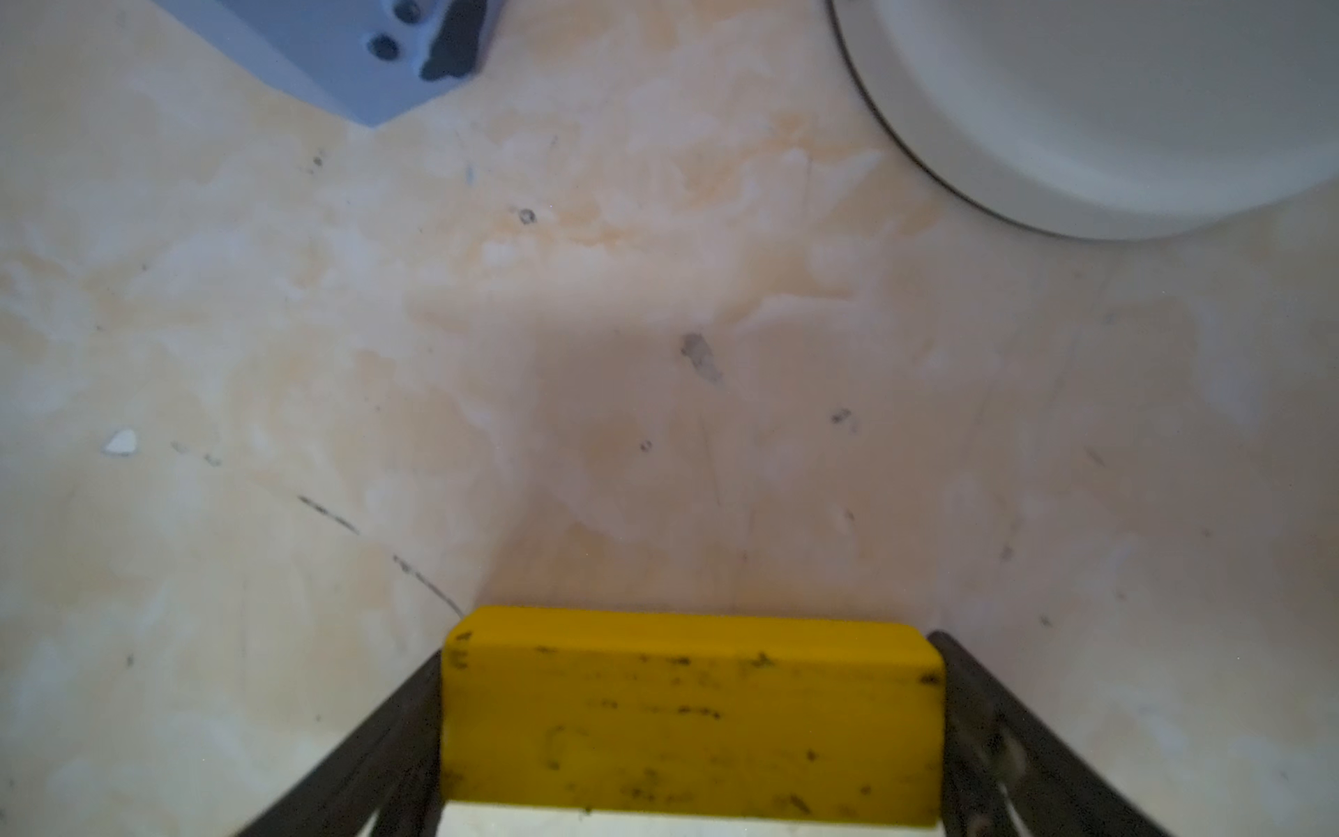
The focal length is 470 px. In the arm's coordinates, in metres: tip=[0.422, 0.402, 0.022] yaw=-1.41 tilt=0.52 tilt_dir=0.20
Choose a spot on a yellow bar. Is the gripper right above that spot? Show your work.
Yellow bar: pixel (713, 716)
Spot straight below the gripper: (675, 680)
Gap right in the picture ≈ 0.007 m
Gap up in the picture ≈ 0.003 m
Picture right, in the arm's axes = (cos(yaw), sin(yaw)) = (cos(-1.41), sin(-1.41)) = (0.160, -0.987)
Picture up, in the arm's axes = (-sin(yaw), cos(yaw)) = (0.987, 0.160)
Move = gap right × picture right + gap up × picture up = 0.007 × (0.160, -0.987) + 0.003 × (0.987, 0.160) = (0.004, -0.006) m
Goal = tip + move = (0.422, 0.402) + (0.004, -0.006) = (0.426, 0.396) m
Distance to move = √(0.004² + (-0.006)²) = 0.007 m
Lined up (within 0.02 m)? 0.007 < 0.02, so yes
